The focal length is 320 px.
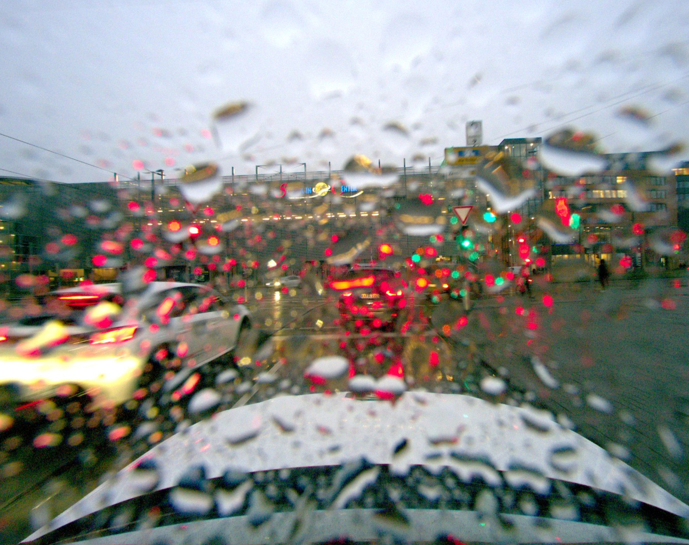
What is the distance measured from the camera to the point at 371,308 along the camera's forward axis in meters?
8.02

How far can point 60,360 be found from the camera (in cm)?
343

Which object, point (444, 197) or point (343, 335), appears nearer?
point (343, 335)

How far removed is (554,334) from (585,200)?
80701 millimetres

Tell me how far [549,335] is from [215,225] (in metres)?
11.2

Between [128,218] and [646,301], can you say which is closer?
[646,301]

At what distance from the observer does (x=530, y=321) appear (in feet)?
26.1

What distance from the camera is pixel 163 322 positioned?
402 centimetres

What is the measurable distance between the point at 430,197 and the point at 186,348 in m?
10.4

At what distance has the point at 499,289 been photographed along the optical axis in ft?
37.8

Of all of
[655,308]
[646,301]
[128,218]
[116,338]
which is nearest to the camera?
[116,338]

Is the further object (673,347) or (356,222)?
(356,222)

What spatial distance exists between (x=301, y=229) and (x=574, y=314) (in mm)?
62623

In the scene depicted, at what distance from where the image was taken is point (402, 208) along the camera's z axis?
1263 cm

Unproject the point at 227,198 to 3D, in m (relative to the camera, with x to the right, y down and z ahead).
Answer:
(-4.31, -2.71, 12.19)

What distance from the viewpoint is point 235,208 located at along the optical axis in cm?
1235

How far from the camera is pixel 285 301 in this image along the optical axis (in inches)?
683

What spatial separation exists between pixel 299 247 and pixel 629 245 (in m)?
54.2

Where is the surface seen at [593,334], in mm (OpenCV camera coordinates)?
(5049, 1243, 6082)

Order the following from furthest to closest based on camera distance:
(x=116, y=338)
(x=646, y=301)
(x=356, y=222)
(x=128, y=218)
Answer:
(x=128, y=218) → (x=356, y=222) → (x=646, y=301) → (x=116, y=338)

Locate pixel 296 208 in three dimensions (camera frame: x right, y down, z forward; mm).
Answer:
(-9995, -13322, 68524)

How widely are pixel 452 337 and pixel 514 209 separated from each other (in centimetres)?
682

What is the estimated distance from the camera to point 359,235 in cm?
6696
